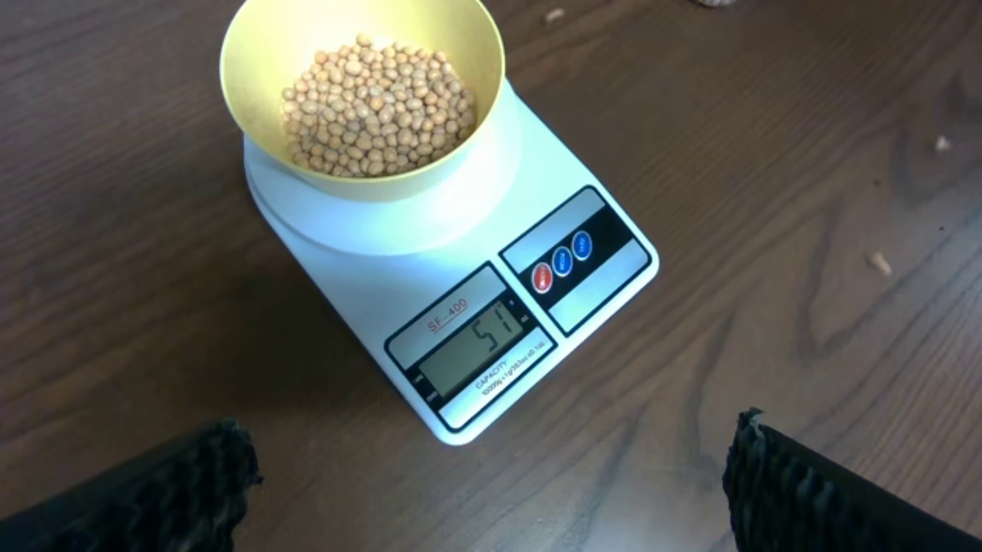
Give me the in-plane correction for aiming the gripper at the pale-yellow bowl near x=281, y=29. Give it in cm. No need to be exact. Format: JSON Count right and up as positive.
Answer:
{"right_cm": -10, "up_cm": 7}
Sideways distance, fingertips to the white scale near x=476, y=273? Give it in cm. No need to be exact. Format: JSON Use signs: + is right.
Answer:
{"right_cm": -1}
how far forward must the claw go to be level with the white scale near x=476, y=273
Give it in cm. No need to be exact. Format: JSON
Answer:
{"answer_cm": 16}
